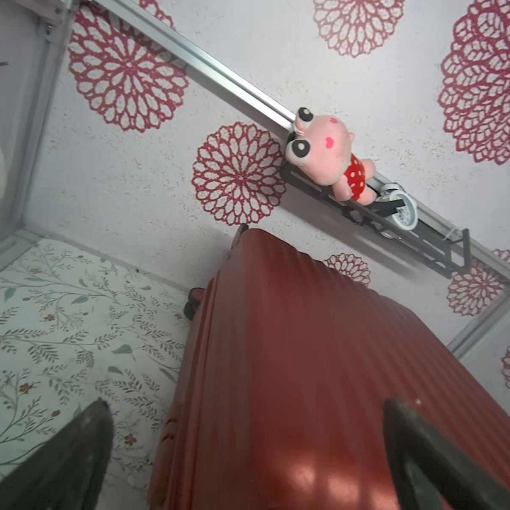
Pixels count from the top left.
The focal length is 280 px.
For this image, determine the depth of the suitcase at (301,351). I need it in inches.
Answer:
9.6 inches
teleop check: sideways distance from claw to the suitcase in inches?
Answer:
Right by 1.6 inches
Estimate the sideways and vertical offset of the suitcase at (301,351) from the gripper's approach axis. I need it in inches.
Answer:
Right by 1.6 inches; down by 3.6 inches
